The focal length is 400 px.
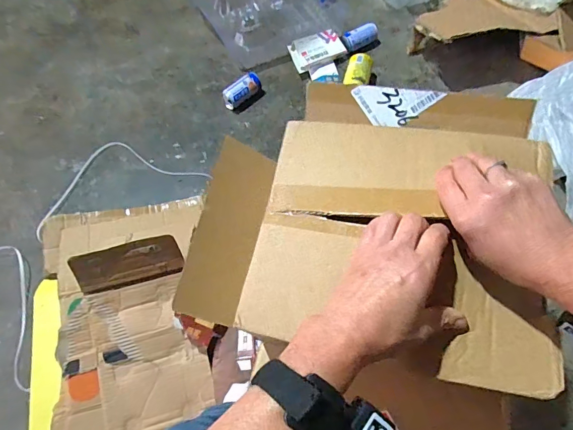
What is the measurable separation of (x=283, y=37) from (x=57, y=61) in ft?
2.127

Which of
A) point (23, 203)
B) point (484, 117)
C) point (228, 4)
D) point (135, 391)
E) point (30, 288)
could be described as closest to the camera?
point (484, 117)

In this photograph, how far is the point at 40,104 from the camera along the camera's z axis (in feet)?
3.474

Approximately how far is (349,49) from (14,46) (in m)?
0.980

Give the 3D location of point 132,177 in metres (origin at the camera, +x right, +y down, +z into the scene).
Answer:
(-0.373, -0.090, 0.962)

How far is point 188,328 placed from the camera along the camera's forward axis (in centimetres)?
67.4

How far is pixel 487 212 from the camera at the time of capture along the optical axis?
302mm

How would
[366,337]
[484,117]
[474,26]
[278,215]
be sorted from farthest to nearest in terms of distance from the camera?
[474,26] > [484,117] > [278,215] > [366,337]

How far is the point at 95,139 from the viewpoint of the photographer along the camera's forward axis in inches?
40.41

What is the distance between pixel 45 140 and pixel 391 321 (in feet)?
3.407

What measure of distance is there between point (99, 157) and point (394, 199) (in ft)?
2.777

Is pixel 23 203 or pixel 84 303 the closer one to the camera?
pixel 84 303

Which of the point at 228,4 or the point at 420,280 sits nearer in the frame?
the point at 420,280

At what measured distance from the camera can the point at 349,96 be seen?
52.8 cm

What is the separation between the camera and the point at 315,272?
0.379 m

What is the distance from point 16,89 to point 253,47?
0.666 m

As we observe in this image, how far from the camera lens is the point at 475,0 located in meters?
1.126

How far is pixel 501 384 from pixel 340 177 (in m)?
0.230

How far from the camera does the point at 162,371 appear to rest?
0.700 metres

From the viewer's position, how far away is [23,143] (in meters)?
1.006

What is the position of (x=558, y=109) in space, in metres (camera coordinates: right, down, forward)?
(0.596, -0.231, 0.870)

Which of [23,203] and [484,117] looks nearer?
[484,117]

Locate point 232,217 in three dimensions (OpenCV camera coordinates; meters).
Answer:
(-0.066, 0.003, 0.490)
